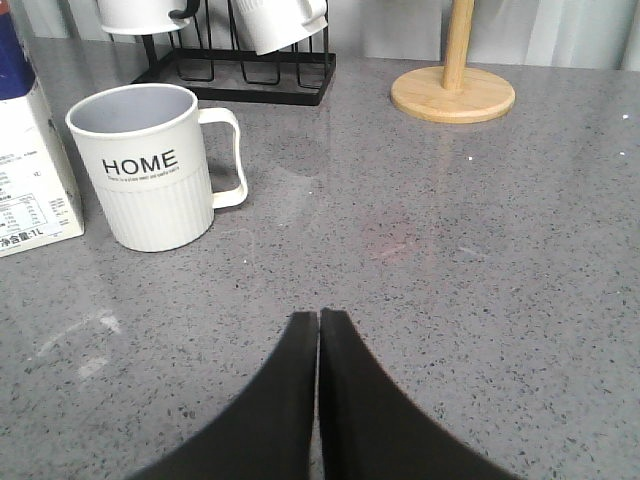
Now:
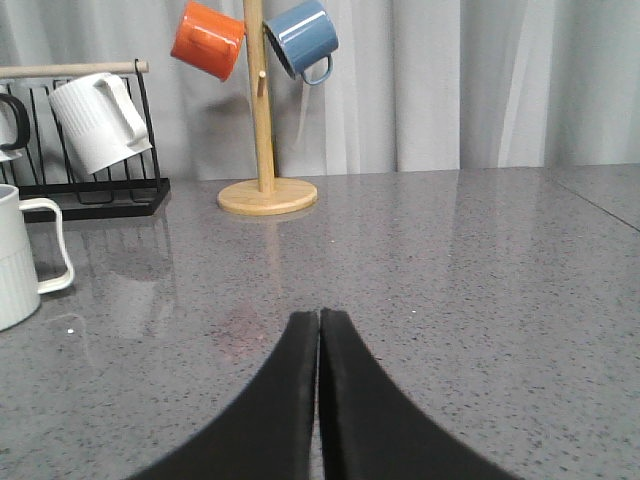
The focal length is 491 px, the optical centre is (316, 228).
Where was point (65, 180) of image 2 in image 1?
[229, 44]
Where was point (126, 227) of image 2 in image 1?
[291, 118]
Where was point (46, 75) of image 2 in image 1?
out of view
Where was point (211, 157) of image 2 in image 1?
[385, 29]
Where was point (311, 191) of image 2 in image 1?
[508, 94]
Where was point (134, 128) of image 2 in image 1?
[313, 6]
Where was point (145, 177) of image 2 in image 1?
[312, 49]
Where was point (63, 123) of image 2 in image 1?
out of view
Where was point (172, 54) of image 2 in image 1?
out of view
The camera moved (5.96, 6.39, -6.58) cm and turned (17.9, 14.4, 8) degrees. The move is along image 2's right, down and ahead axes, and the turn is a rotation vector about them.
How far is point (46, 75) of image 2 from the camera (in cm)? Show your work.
Match in image 1: out of view, so can't triangulate
Depth by eye: about 61.1 cm
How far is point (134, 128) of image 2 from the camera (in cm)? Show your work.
Match in image 1: (313, 6)
Lens distortion: small
With the camera's turn undone = (313, 6) rotated by (-17.9, -14.4, -8) degrees = (172, 179)
Disparity in y = 179 - 128 = 51 px
Pixels from centre = 179 - 228 = -49 px
Depth = (focal length * move down - pixels from centre * move ahead) / disparity = (491 * 6.39 - (-49) * (-6.58)) / 51 = (3137.49 - 322.42) / 51 = 2815.07 / 51 = 55.2 cm
